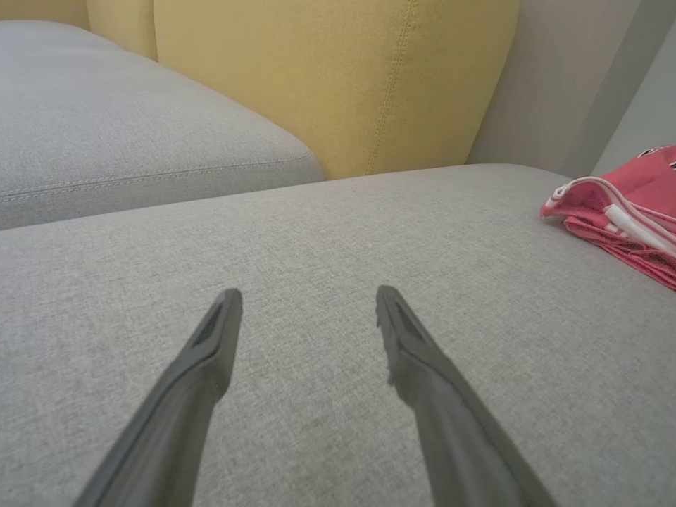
Operator: What distance separates the point at (317, 88) from the camera? In millimetres, please.
Robot: About 607 millimeters.
Operator: Which is further into the scene, the point at (532, 206) or the point at (285, 23)?
Robot: The point at (285, 23).
Operator: is the point at (39, 58) nearer to camera compared to the point at (72, 279)
Robot: No.
Operator: Out of the point at (101, 412) and the point at (586, 108), which is closer in?
Robot: The point at (101, 412).
